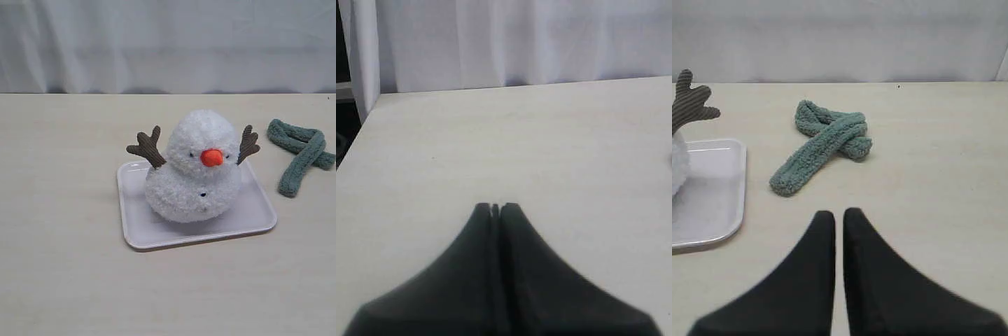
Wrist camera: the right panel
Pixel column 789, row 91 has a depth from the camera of 64.0 cm.
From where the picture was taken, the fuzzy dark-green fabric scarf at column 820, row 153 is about 44.6 cm away.
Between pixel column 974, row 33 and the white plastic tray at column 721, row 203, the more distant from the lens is pixel column 974, row 33.
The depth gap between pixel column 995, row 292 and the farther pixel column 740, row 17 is 29.1 cm.
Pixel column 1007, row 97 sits 64.0 cm from the camera.
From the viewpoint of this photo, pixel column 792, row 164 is 42.5 cm away.
